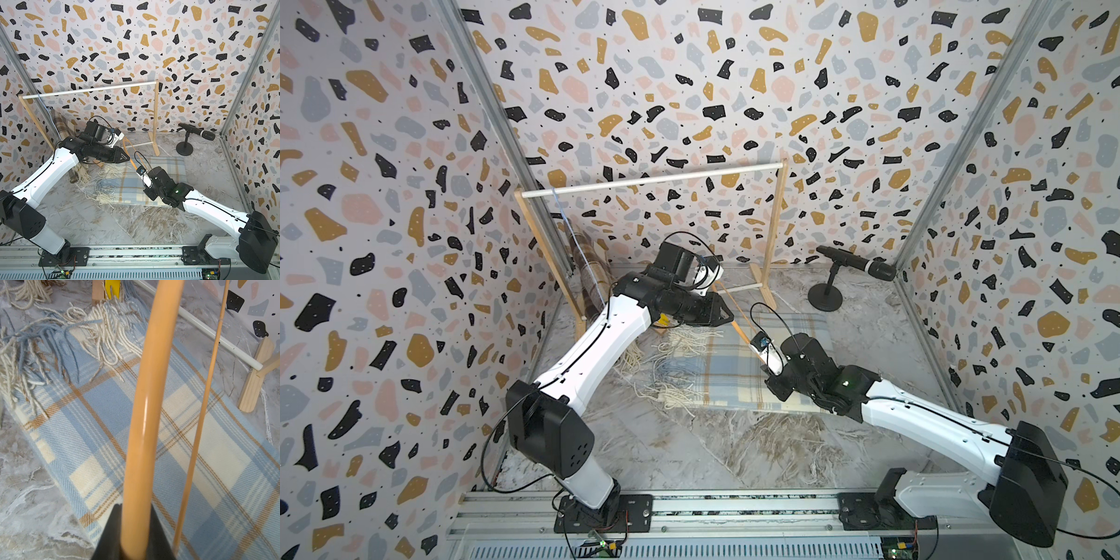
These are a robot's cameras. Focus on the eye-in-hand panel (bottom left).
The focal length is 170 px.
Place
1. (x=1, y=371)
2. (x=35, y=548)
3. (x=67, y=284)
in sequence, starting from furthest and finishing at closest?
1. (x=67, y=284)
2. (x=1, y=371)
3. (x=35, y=548)

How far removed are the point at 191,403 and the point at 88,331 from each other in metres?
0.216

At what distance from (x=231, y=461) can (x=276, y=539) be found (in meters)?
0.114

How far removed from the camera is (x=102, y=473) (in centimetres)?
22.4

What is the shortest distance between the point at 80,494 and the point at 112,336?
24.2 cm

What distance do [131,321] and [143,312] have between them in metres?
0.036

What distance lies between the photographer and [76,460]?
221 mm

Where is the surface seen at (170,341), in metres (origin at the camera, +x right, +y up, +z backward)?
(0.011, 0.027, -0.060)

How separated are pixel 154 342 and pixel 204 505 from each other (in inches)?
9.81

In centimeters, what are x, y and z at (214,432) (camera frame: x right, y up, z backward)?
(12.7, -2.0, -28.8)

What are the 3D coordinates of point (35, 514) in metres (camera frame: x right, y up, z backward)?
(-0.133, -0.111, -0.204)

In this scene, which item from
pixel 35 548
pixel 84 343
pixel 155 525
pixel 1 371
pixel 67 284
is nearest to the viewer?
pixel 155 525

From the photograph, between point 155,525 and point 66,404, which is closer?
point 155,525

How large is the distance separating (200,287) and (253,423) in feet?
1.155

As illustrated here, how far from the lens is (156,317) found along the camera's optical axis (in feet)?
0.197

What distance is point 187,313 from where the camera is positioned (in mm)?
364

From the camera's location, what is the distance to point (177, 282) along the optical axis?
0.062 metres

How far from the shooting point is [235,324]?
419mm

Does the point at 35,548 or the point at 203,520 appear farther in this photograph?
the point at 203,520

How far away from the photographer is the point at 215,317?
410mm

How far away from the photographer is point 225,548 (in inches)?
9.17

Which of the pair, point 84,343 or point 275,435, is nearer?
point 84,343

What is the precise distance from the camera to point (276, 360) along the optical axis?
0.323m
